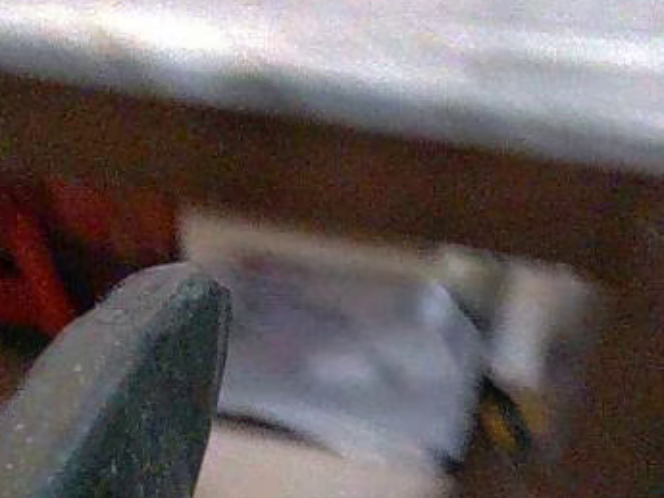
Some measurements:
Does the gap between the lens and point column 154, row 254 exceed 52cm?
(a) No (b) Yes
b

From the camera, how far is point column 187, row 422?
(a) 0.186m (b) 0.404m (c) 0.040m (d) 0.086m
d

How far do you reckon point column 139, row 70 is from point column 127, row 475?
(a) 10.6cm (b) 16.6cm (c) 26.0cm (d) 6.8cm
c

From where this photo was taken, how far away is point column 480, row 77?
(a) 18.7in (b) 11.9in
b

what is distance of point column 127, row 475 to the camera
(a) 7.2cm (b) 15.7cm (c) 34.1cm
a

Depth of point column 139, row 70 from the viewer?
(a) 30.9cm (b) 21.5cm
a

